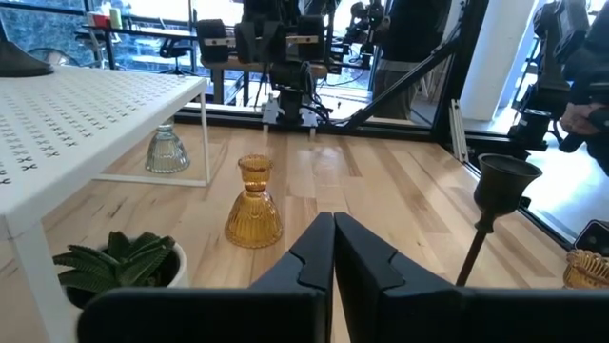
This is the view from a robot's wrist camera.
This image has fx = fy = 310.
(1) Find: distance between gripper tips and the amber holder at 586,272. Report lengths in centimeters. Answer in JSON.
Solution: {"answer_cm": 23.9}
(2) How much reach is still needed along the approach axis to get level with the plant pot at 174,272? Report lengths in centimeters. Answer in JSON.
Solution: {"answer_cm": 8.5}
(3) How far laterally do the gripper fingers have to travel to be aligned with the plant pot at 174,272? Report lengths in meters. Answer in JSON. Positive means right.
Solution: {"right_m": -0.105}
